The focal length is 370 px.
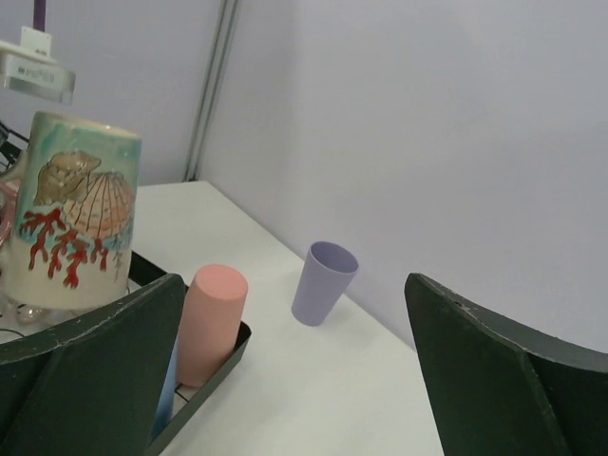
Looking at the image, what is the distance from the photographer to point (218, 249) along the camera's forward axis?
28.90 inches

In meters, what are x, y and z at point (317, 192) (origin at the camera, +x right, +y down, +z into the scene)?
(0.028, -0.079, 0.762)

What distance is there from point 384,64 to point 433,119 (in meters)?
0.130

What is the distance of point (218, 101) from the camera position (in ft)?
2.931

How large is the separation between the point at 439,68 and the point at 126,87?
1.955ft

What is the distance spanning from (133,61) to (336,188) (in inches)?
18.62

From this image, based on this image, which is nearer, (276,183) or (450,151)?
(450,151)

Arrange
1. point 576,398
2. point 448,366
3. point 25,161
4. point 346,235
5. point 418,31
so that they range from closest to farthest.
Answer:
point 576,398
point 448,366
point 25,161
point 418,31
point 346,235

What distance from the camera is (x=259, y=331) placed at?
0.585 m

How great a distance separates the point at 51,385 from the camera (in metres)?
0.070

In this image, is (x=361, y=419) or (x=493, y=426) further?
(x=361, y=419)

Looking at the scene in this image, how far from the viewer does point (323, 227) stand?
30.29 inches

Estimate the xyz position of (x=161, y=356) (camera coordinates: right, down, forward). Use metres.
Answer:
(-0.048, 0.042, 0.124)

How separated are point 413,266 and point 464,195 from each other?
15.3 cm

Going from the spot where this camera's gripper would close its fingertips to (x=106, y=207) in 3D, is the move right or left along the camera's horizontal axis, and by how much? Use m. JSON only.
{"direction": "left", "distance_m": 0.148}

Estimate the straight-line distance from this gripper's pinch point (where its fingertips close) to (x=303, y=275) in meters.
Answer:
0.473

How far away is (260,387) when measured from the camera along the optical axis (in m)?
0.498

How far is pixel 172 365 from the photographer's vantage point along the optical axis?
1.111 feet

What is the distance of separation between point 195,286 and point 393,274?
1.329 ft

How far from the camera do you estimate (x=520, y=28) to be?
50.1cm

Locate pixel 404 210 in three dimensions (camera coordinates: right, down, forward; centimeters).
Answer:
(17.6, -3.6, 65.4)

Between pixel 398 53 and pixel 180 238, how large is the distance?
1.680 ft

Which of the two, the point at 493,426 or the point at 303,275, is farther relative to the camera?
the point at 303,275

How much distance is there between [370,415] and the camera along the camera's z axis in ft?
1.709

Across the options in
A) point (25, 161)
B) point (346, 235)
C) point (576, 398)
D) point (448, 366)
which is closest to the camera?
point (576, 398)

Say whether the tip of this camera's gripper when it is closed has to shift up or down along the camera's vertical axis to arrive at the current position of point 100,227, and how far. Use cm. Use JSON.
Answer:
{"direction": "up", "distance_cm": 2.3}

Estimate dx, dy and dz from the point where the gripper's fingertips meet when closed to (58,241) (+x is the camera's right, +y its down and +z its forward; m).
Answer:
(-0.178, -0.012, 0.124)
